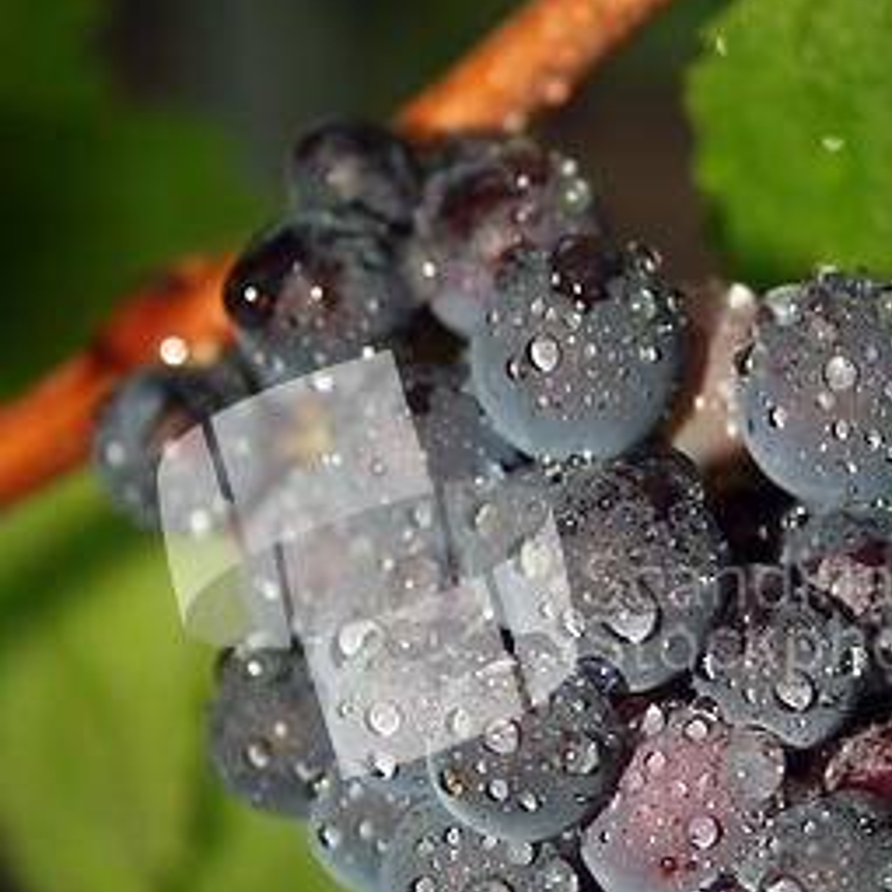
Guess how far the dark purple grape seen at (638, 561) is from the lens.
[a] 21 centimeters
[b] 53 centimeters
[c] 34 centimeters
[d] 85 centimeters

a

how far away is the grape cluster seen at (599, 669) from the camera in this shot
[a] 22 centimeters
[b] 12 centimeters

a

